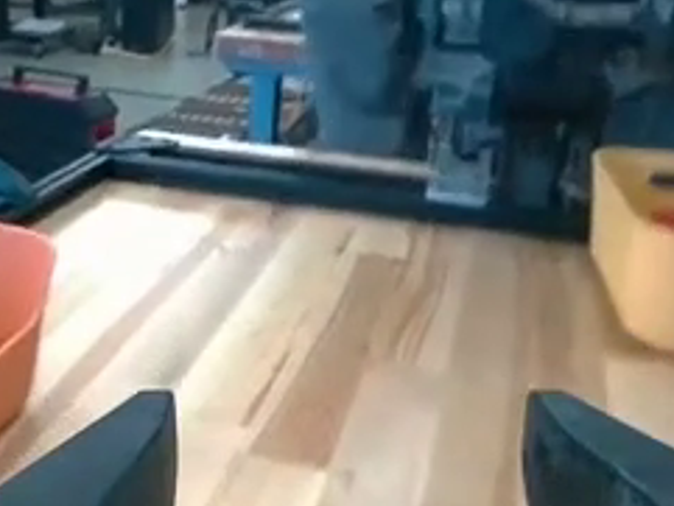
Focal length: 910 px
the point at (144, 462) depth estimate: 3.4in
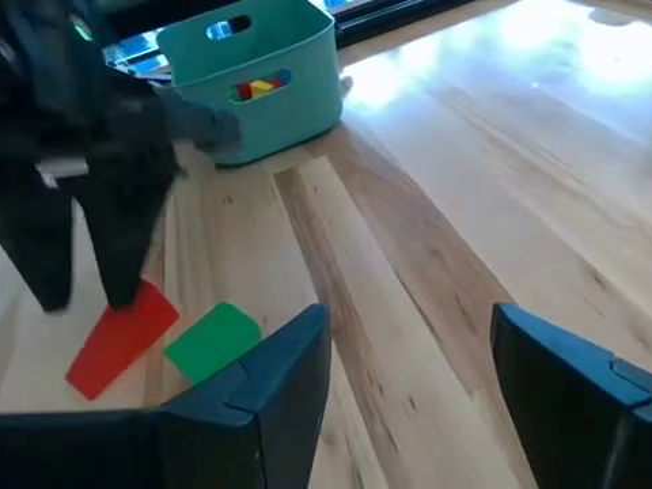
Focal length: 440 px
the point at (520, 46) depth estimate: 16.1in
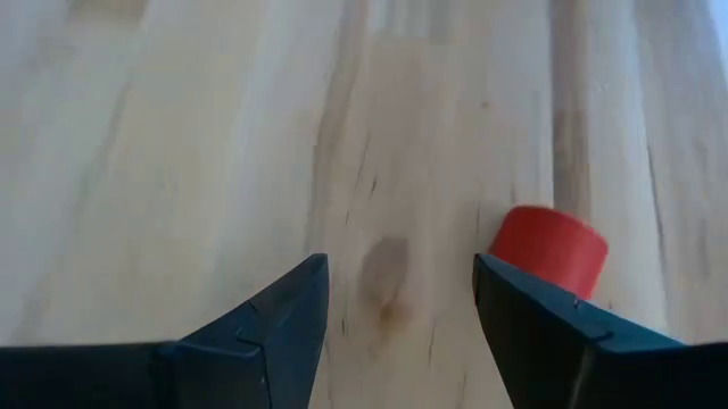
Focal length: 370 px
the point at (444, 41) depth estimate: 6.5in
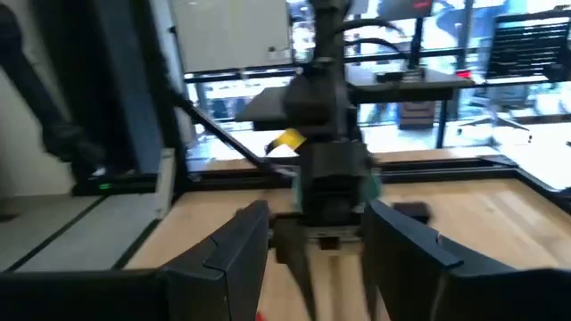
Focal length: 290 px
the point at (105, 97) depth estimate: 90.2in
